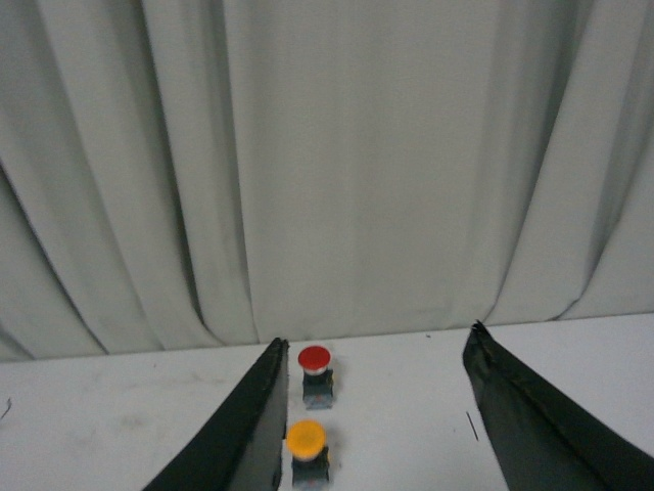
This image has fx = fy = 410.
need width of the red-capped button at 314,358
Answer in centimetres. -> About 3.3 cm
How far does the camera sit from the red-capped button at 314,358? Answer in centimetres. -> About 43.6 cm
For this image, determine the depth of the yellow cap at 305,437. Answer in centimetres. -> About 33.4 cm
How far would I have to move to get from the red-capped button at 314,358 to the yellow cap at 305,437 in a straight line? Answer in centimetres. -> About 10.9 cm
